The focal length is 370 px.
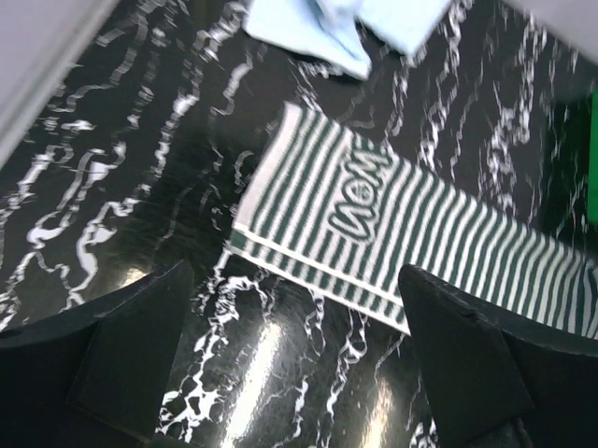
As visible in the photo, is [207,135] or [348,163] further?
[348,163]

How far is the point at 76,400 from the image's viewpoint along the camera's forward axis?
7.2cm

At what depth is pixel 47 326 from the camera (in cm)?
7.9

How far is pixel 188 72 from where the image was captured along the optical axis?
1.280 ft

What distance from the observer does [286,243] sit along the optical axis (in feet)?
1.263

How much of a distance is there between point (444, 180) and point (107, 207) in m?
0.386

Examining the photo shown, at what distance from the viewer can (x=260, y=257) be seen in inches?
14.78

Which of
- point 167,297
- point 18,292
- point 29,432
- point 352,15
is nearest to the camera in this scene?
point 29,432

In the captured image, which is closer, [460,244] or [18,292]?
[18,292]

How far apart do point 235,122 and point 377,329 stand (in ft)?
0.896

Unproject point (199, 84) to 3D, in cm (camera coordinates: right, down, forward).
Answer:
(-10.9, -15.5, 39.1)

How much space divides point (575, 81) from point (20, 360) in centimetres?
74.0

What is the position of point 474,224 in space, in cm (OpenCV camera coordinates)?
(21.9, -0.4, 45.8)

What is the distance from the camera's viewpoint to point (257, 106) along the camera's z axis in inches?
15.98

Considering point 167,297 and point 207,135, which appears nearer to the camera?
point 167,297

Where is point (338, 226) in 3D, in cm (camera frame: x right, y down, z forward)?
(4.2, -0.1, 40.5)

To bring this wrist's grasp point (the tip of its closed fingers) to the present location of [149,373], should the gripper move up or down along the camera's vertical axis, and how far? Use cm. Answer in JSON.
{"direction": "down", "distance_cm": 2.4}

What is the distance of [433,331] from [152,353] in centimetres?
8.8

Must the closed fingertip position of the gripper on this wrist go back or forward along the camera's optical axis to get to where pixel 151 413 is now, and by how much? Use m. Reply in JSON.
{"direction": "back", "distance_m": 0.039}

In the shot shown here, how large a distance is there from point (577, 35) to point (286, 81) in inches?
19.41

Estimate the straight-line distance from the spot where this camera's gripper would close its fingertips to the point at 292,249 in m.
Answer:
0.236

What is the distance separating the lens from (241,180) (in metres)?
0.386

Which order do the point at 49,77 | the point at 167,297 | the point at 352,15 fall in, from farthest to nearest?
the point at 352,15
the point at 49,77
the point at 167,297

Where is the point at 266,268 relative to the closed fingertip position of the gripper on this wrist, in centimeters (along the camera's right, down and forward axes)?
(-3.3, 2.3, 22.7)

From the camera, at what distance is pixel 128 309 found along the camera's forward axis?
9.4cm

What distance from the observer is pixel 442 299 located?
0.358 ft

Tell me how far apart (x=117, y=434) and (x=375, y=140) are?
40.9 centimetres
